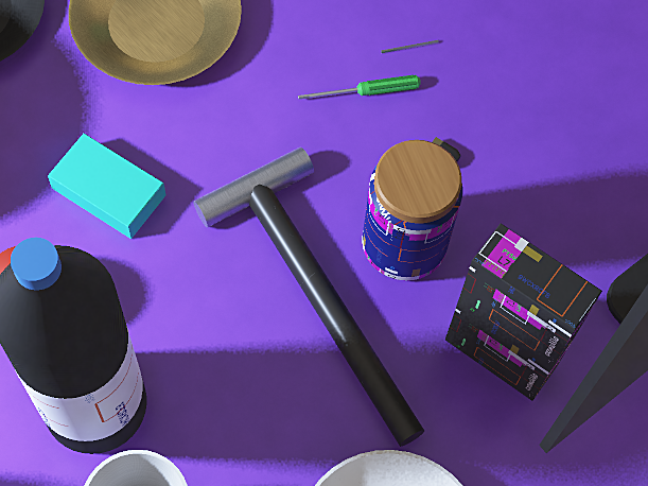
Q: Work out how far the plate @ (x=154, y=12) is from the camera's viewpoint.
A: Roughly 127.9 centimetres.
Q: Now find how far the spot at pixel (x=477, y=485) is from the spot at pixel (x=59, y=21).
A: Somewhere around 58.9 centimetres.
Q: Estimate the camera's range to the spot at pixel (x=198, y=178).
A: The depth is 121.2 centimetres.
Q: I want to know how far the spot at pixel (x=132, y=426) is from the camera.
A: 109.3 centimetres, roughly.
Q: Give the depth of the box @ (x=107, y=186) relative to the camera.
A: Roughly 117.6 centimetres from the viewpoint.
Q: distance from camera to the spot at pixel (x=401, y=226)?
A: Close to 107.4 centimetres.
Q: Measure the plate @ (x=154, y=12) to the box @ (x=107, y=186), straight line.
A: Somewhere around 20.3 centimetres.
